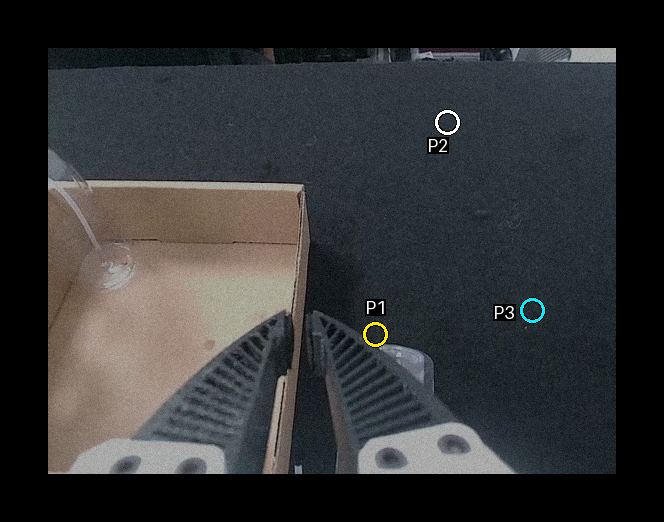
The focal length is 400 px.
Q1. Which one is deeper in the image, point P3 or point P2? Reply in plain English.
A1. It would be point P2.

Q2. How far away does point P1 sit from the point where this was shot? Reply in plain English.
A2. Roughly 0.23 meters.

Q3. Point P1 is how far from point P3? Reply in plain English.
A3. Straight line: 0.09 meters.

